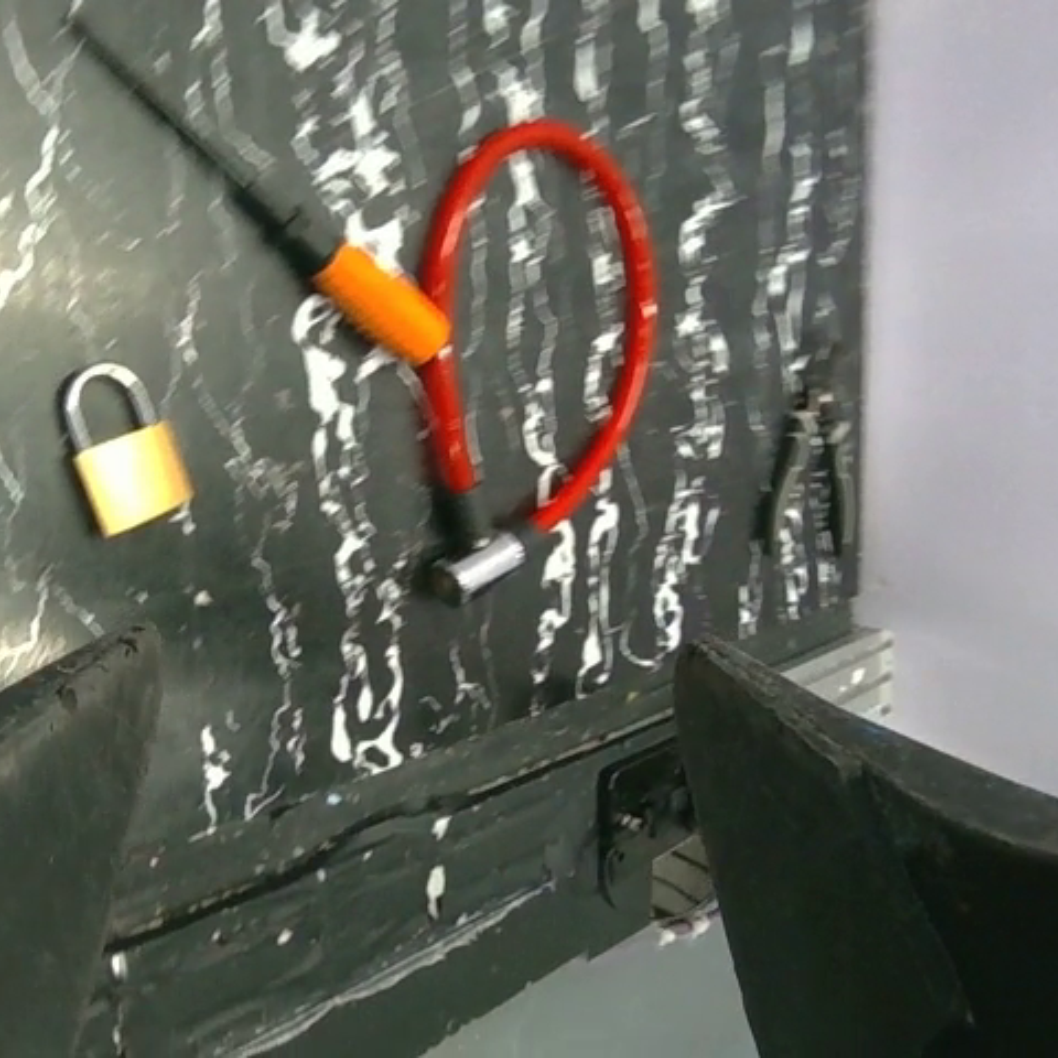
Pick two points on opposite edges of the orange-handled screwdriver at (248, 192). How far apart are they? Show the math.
Actual size ~ 15.7 cm
Endpoints: (121, 85), (439, 351)
Size in the image = sqrt((439 - 121)**2 + (351 - 85)**2) = 415 px
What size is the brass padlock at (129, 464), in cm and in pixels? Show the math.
Actual size ~ 5.9 cm
Endpoints: (90, 366), (151, 520)
Size in the image = sqrt((151 - 90)**2 + (520 - 366)**2) = 166 px
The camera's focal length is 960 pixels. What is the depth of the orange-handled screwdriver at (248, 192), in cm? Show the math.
Distance from the camera = focal length * actual size / size in the image = 960 * 15.7 / 415 = 36.3 cm
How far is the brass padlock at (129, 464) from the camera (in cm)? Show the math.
Distance from the camera = focal length * actual size / size in the image = 960 * 5.9 / 166 = 34.1 cm
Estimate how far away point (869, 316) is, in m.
0.751
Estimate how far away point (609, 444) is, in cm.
52.2
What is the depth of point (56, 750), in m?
0.109
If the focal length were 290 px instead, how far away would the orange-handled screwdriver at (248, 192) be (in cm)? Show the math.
Distance from the camera = focal length * actual size / size in the image = 290 * 15.7 / 415 = 11.0 cm
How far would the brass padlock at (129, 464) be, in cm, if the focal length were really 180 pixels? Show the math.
Distance from the camera = focal length * actual size / size in the image = 180 * 5.9 / 166 = 6.4 cm
